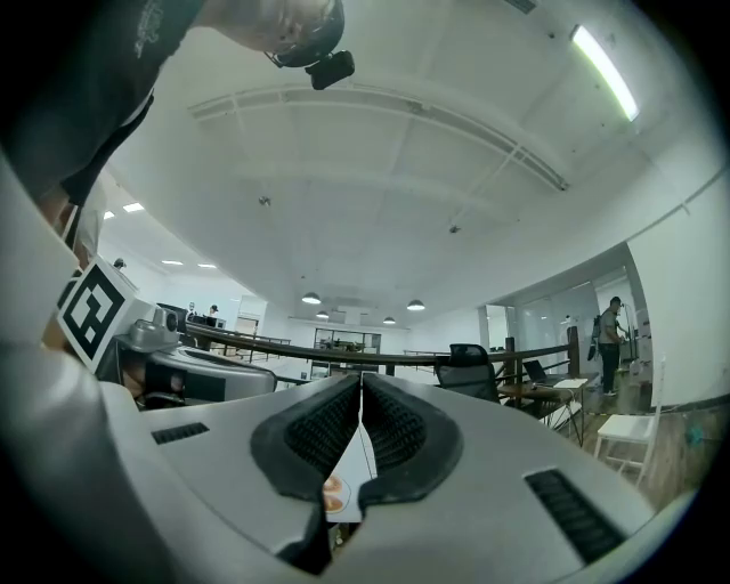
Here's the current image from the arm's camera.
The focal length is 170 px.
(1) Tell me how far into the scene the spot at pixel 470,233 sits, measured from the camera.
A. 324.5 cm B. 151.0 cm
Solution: A
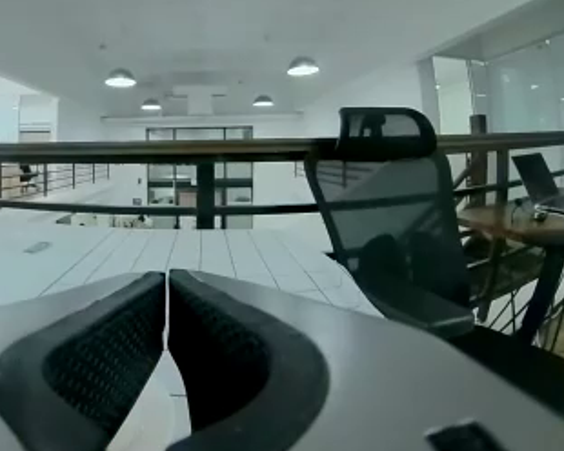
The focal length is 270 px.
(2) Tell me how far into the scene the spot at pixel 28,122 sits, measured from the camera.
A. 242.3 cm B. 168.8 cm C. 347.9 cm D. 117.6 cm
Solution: C
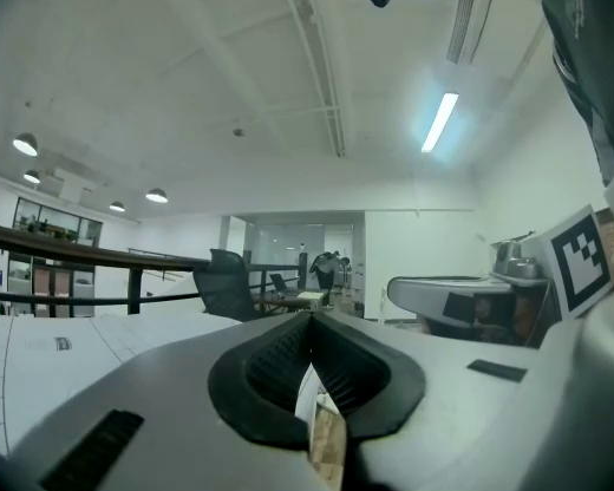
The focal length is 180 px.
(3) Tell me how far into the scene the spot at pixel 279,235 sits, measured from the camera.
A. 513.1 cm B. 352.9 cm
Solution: A
